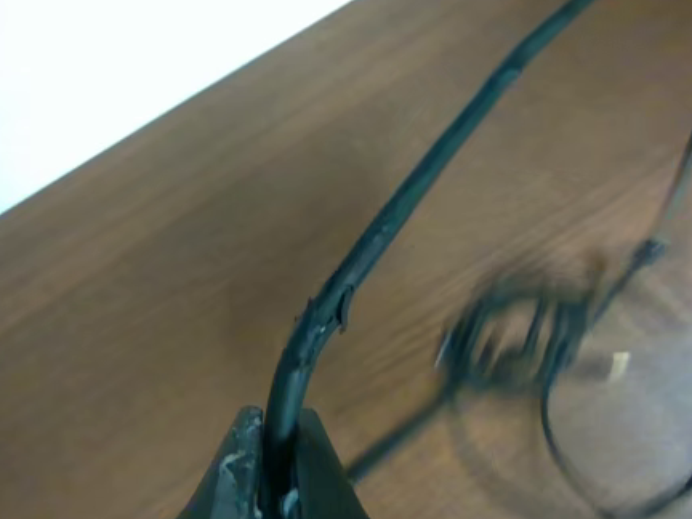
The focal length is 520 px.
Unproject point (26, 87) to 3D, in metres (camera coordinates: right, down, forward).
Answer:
(-0.329, -0.178, 0.498)

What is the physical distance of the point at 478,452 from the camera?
43.6cm

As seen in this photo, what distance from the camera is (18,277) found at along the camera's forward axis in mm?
540

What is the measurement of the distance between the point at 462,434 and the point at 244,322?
218 millimetres

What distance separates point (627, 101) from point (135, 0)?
1.720ft

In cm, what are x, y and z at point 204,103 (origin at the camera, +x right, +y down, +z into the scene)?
(-17.7, -19.5, 63.0)

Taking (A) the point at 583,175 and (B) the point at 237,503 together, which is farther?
(A) the point at 583,175

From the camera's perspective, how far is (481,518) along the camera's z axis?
0.41 meters

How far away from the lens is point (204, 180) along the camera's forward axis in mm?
577

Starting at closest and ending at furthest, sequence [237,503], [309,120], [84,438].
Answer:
[237,503], [84,438], [309,120]

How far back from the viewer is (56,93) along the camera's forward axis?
522 mm

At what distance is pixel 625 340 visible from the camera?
0.47 metres

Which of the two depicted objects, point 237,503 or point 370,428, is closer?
point 237,503

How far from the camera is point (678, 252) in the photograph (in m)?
0.50

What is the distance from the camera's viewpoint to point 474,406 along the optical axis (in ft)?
1.48

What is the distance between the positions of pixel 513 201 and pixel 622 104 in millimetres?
168

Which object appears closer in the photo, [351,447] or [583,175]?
[351,447]

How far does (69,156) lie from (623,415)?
2.038 ft

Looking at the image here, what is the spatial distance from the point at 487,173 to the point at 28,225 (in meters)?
0.52

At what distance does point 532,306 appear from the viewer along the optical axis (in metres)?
0.49

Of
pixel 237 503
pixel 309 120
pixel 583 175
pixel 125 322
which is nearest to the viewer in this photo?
pixel 237 503

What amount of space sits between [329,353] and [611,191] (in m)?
0.32

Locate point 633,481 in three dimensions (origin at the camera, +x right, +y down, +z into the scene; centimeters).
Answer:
(21.7, 16.9, 42.1)
